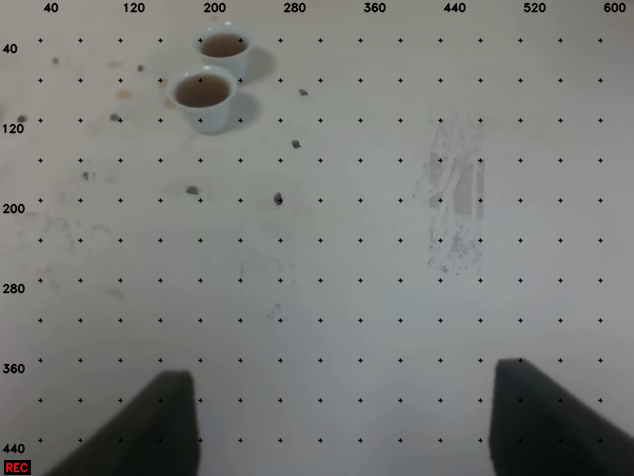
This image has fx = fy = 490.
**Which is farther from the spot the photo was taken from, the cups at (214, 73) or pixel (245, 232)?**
cups at (214, 73)

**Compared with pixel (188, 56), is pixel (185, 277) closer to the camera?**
Yep

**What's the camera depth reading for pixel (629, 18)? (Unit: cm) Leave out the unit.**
62.1

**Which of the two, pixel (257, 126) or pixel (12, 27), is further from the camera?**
pixel (12, 27)

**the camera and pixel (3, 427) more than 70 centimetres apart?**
Nope

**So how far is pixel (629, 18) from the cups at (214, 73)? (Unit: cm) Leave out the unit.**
52.0

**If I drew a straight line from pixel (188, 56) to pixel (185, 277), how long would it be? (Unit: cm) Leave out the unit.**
29.4

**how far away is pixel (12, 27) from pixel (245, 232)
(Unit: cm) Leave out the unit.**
42.8

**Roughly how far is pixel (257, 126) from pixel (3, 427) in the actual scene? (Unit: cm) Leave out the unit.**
31.8

